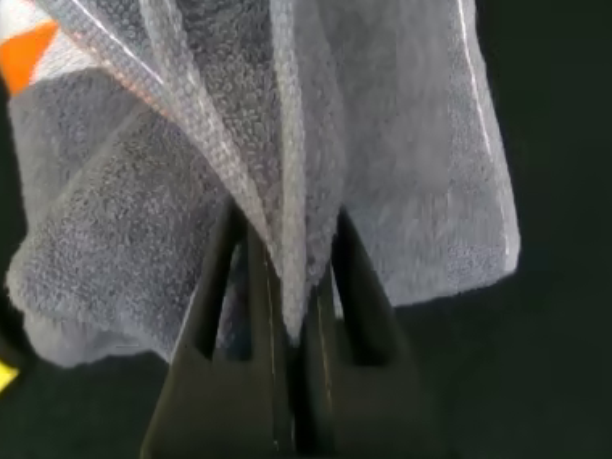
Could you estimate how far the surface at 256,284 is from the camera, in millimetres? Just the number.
103
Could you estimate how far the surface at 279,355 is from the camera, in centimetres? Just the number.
9.1
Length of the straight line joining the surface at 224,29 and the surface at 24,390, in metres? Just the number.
0.152
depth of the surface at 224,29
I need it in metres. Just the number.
0.113
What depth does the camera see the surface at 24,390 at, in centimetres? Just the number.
18.1
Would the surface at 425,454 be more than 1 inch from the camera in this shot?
yep
